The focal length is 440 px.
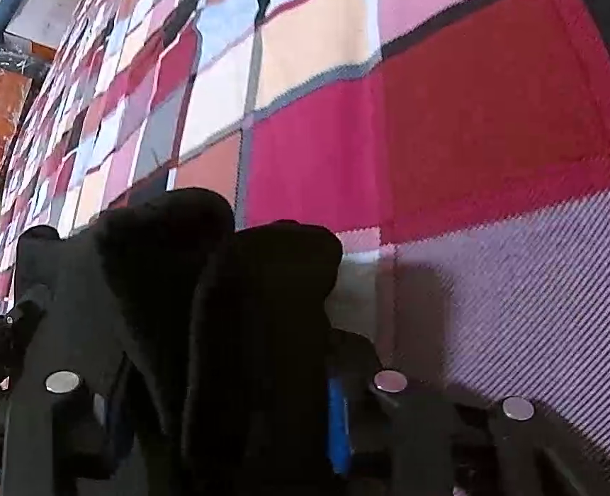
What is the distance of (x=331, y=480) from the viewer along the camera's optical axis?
94 mm

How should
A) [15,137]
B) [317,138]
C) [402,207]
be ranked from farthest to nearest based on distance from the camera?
[15,137]
[317,138]
[402,207]

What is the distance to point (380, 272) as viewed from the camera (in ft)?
0.39

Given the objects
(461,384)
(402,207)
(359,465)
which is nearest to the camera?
(359,465)

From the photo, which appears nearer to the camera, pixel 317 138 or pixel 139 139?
pixel 317 138

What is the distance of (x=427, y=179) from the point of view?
4.51 inches

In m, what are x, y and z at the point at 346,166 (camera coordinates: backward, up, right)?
(-0.138, 0.026, 0.013)

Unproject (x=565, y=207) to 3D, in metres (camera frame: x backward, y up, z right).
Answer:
(-0.085, 0.007, 0.059)

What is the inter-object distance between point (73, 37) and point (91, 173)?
863 millimetres

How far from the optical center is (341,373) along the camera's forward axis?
0.09m

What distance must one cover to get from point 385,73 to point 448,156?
4.1cm

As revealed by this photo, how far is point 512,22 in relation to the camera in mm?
100

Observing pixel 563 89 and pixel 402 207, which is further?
pixel 402 207

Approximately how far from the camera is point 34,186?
68.6 centimetres

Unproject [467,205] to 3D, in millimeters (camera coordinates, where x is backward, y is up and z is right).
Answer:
(-104, 9, 41)

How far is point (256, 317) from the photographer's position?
99 millimetres

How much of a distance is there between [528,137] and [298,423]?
0.278 ft

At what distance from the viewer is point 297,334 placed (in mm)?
101

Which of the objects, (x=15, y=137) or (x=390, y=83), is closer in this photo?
(x=390, y=83)

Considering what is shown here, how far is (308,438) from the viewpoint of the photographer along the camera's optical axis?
9.4 cm

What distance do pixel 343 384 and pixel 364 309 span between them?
0.04 m

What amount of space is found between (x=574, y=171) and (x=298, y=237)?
71 millimetres

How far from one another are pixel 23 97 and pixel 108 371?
93.21 inches
